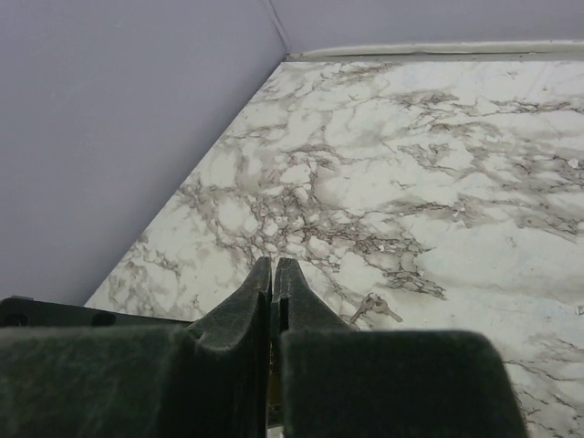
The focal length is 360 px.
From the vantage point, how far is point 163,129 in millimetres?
690

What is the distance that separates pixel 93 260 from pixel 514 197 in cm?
69.3

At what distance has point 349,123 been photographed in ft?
1.821

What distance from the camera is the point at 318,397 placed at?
31 millimetres

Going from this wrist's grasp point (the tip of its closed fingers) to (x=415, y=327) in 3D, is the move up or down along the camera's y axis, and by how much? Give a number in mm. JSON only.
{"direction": "down", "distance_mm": 84}

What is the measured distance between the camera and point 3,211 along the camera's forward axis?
56.6cm

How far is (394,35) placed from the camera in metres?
0.601

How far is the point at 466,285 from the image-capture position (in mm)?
339

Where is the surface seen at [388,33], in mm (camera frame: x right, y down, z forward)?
(161, -319, 607)

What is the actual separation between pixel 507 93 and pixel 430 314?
0.294 m

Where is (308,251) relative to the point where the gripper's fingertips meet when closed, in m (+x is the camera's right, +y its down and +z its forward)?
(0.026, 0.021, 0.310)

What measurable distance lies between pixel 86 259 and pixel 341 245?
0.508m

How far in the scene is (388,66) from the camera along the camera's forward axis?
588 mm

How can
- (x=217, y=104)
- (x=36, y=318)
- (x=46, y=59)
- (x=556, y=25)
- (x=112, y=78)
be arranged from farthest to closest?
(x=217, y=104) > (x=112, y=78) > (x=46, y=59) > (x=556, y=25) > (x=36, y=318)

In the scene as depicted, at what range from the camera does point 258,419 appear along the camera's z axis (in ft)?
0.241

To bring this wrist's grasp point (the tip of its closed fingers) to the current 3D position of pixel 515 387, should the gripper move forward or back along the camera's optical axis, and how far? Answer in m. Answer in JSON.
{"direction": "forward", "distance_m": 0.130}

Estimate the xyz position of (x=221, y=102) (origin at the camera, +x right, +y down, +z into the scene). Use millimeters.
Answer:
(-151, -247, 749)

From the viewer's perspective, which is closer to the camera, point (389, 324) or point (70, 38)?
point (389, 324)

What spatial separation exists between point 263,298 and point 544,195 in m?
0.359

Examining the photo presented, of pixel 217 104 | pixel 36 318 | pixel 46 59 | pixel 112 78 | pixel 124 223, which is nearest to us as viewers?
pixel 36 318

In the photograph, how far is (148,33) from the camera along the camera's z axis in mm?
620

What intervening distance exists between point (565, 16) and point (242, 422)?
56.9 centimetres

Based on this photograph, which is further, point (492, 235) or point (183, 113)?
point (183, 113)

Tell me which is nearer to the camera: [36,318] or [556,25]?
[36,318]

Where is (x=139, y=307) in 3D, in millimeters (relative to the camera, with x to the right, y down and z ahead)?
(-248, 140, 574)

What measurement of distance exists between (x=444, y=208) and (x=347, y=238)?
0.116 metres

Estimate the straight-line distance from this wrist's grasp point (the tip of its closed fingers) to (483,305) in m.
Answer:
0.256
